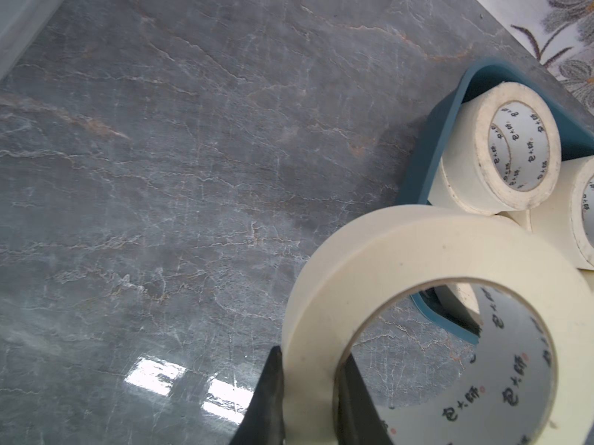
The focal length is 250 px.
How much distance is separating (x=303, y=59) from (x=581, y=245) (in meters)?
0.34

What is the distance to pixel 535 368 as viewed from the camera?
87 mm

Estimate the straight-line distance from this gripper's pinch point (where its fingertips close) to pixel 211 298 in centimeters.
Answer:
15.9

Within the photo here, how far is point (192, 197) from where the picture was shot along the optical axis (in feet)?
0.76

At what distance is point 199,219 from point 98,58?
0.15m

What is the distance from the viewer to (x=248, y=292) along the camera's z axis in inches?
9.33

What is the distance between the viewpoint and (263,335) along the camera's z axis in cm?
23.8

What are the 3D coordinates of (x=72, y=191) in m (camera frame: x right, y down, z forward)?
(-0.181, -0.024, 0.213)

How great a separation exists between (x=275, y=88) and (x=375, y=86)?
11.7 cm

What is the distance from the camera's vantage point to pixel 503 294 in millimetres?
85

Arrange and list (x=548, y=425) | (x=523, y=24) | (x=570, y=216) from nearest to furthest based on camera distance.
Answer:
(x=548, y=425) < (x=570, y=216) < (x=523, y=24)

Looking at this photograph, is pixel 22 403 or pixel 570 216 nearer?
pixel 22 403

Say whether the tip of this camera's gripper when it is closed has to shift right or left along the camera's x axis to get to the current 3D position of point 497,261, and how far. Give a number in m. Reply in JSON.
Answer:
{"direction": "right", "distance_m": 0.057}

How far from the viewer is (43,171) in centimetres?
20.9

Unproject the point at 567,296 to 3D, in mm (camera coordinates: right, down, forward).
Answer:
(93, 24, 80)

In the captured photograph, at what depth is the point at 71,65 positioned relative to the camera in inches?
8.57

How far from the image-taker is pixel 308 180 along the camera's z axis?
0.839 feet

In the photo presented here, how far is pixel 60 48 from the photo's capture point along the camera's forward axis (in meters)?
0.22

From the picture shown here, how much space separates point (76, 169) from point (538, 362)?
0.31 m

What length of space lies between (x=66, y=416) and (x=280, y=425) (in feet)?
0.79

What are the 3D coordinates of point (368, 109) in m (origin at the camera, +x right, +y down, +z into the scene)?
(0.082, -0.120, 0.276)

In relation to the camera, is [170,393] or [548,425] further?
[170,393]

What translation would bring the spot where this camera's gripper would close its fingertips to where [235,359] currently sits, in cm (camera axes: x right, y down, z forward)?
(-6.1, 6.8, 13.6)

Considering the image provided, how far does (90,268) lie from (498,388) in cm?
27.7

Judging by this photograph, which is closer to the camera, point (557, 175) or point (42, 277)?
point (42, 277)

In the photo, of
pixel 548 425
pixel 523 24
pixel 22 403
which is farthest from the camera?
pixel 523 24

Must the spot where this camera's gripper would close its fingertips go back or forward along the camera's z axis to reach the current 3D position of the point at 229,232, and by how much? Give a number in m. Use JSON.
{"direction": "forward", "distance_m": 0.141}
